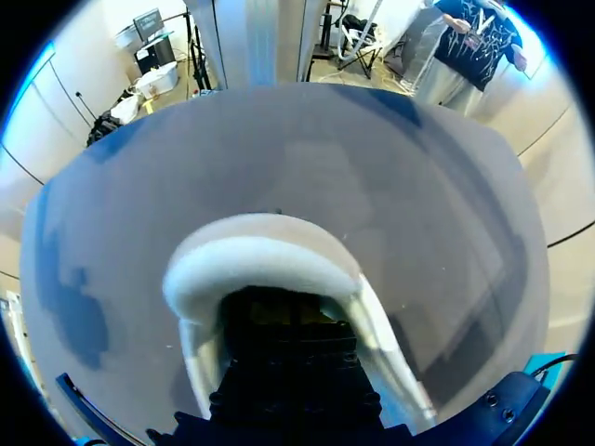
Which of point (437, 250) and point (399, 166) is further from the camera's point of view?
point (399, 166)

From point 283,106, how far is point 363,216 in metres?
0.163

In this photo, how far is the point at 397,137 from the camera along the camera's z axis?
20.8 centimetres

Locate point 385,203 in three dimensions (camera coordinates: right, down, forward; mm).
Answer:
(86, -23, 176)

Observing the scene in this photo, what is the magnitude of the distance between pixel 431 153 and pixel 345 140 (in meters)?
0.131

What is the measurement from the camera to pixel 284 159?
183 millimetres

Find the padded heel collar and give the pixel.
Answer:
[260, 255]

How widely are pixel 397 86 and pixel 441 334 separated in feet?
7.807

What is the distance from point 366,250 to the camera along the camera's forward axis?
6.33 inches

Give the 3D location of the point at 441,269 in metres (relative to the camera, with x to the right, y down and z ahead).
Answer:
(0.150, 0.044, 0.159)

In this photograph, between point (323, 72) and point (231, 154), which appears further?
point (323, 72)

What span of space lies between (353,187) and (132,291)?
0.239 metres

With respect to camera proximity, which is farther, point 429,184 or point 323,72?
point 323,72

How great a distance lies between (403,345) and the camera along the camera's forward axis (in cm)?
13.5

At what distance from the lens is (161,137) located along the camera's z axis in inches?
7.32

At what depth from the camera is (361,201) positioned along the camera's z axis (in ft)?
0.573

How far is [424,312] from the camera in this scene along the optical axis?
14.5 centimetres

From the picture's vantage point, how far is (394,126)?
0.704 ft
